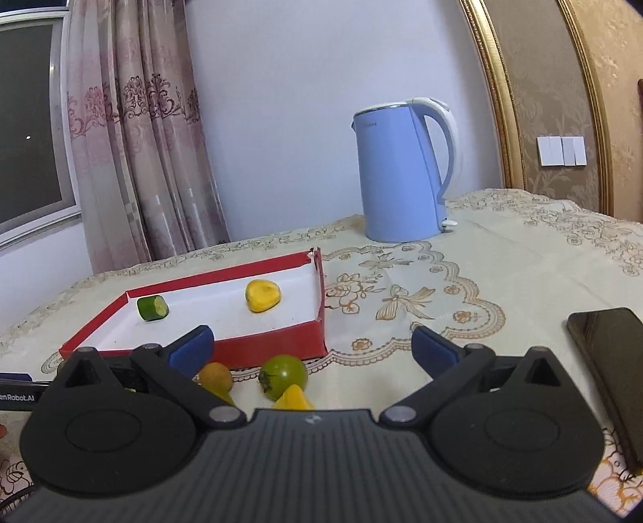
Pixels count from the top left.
Say the depth of the spot at pixel (142, 329). (in centimetres)
34.7

How far from the green fruit @ (283, 376) is the spot at pixel (433, 157)? (in centimetres)
41.7

How far is the green fruit @ (283, 376) from me, looking through this camera? (in centimetres)
18.9

When you look at this photo, can you tell me which of the two, the spot at pixel (442, 207) or the spot at pixel (474, 255), is positioned farther away from the camera that took it?
spot at pixel (442, 207)

what depth is the spot at pixel (184, 167) at
(in centimetres)
117.4

Where along the depth axis is the spot at pixel (310, 92), counting from the camera? (in centimetres)
112.8

